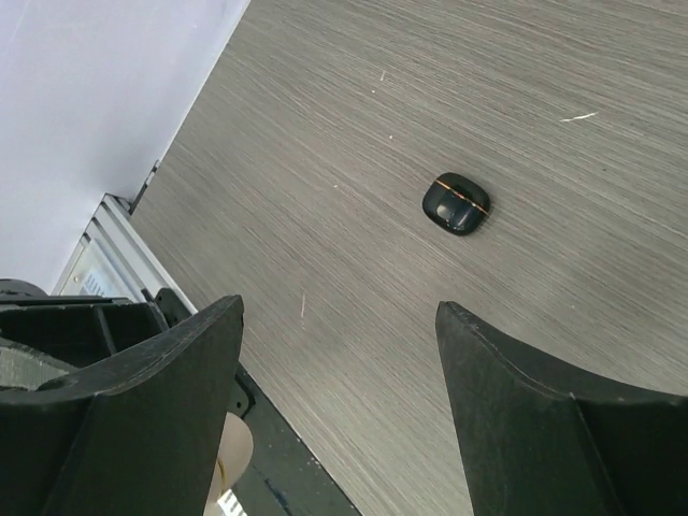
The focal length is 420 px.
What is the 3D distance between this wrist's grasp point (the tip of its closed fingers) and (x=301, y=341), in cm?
28.3

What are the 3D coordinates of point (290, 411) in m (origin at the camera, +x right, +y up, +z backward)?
(-0.055, -0.153, -0.418)

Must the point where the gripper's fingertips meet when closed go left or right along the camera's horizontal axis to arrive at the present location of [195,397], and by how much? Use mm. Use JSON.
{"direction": "left", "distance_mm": 34}

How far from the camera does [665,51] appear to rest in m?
0.30

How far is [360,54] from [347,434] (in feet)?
1.23

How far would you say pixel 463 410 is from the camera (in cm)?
11.6

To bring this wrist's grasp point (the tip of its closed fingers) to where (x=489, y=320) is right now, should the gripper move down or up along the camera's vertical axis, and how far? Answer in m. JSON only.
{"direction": "down", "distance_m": 0.033}

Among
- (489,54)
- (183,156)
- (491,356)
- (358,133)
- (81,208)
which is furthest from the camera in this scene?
(81,208)

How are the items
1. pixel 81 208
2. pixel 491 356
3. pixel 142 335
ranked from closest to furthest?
1. pixel 491 356
2. pixel 142 335
3. pixel 81 208

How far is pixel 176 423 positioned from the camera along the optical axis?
0.304 feet

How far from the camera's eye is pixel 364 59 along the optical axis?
42.7 cm

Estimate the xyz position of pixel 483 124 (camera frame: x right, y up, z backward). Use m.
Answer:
(0.118, 0.114, -0.359)

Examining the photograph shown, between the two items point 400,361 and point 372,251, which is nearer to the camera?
point 400,361

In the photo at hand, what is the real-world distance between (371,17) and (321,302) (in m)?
0.30

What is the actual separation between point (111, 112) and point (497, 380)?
2.065 ft

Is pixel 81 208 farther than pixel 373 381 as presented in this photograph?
Yes

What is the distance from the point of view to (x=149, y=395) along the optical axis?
0.262 ft

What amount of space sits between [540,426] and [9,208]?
2.234 feet

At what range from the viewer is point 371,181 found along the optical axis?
0.41m

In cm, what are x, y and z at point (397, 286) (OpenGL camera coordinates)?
(4.6, -2.6, -37.8)

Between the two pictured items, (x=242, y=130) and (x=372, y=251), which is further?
(x=242, y=130)

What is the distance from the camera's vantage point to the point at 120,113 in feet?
1.88

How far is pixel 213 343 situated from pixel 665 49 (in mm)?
366

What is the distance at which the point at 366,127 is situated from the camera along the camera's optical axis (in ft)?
1.36

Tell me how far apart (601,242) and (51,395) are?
336 mm

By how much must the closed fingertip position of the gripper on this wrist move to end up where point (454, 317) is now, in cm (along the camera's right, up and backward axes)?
(3.5, 0.0, 2.3)

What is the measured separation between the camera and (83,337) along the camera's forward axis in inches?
7.18
